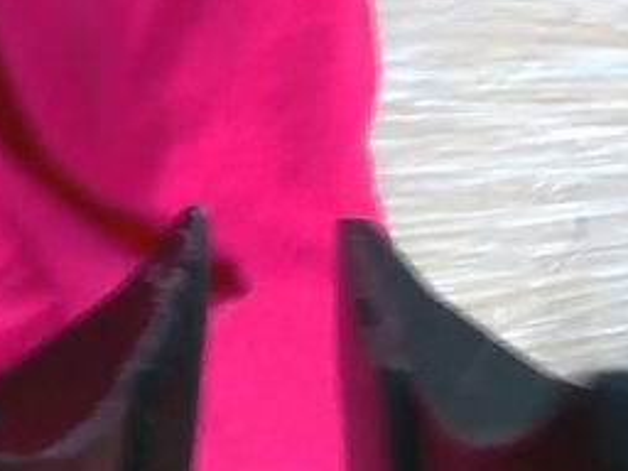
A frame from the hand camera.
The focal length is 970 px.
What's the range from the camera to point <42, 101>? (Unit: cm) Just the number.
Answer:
16.9
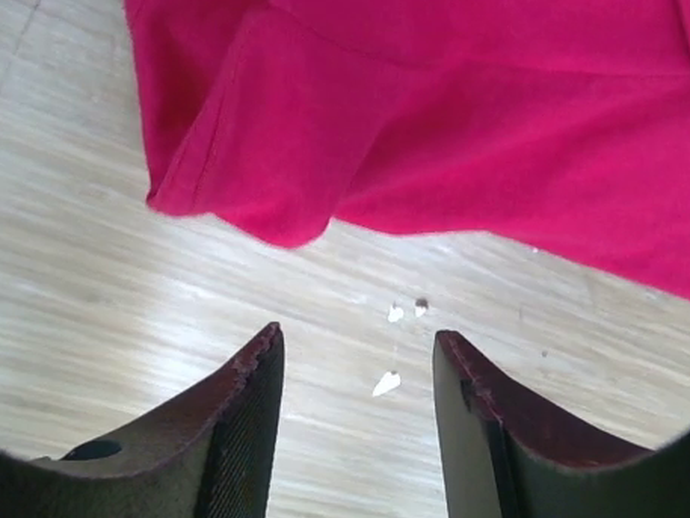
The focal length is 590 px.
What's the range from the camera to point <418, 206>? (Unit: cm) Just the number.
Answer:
19.3
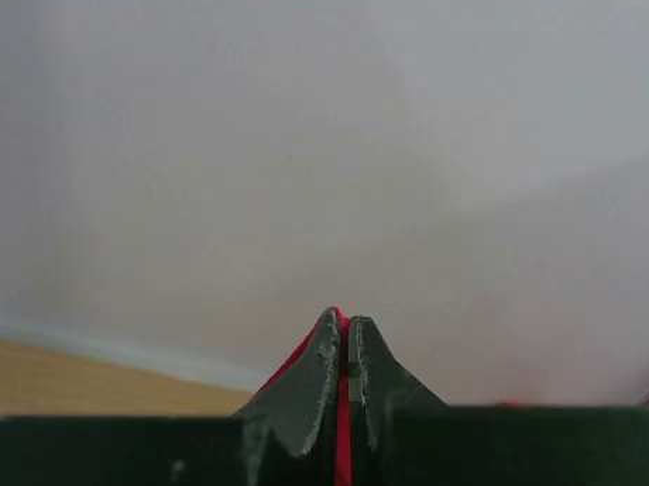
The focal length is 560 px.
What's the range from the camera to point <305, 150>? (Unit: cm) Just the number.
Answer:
68.9
